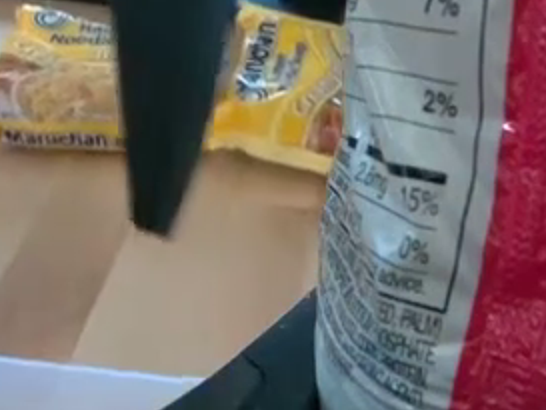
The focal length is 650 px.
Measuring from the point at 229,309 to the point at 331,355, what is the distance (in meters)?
0.24

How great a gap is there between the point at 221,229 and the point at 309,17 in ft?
0.65

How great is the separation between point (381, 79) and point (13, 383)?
0.574 ft

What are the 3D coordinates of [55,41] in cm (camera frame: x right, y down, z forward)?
(-12.9, -9.9, 41.2)

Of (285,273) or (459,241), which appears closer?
(459,241)

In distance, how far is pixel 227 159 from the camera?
388 mm

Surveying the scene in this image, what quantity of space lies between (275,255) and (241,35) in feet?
0.57

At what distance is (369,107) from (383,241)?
14 mm

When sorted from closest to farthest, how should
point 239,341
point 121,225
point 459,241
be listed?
point 459,241 → point 239,341 → point 121,225

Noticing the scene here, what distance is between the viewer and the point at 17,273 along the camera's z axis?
12.91 inches

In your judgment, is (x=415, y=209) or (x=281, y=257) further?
(x=281, y=257)

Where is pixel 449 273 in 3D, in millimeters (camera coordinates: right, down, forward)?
(17, 7, 62)

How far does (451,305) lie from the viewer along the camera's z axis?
6.2cm

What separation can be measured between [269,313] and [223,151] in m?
0.12

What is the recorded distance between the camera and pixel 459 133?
6.0 cm

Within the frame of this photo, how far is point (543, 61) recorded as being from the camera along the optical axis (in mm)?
55

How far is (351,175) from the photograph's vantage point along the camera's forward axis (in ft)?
0.23

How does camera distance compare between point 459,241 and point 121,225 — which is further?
point 121,225

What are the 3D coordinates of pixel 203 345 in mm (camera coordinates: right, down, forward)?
(-30, 62, 299)

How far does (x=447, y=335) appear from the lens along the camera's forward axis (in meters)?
0.06

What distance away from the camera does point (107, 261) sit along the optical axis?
0.33 meters

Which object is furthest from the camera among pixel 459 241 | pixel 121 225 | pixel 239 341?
pixel 121 225

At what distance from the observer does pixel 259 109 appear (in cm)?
36.5
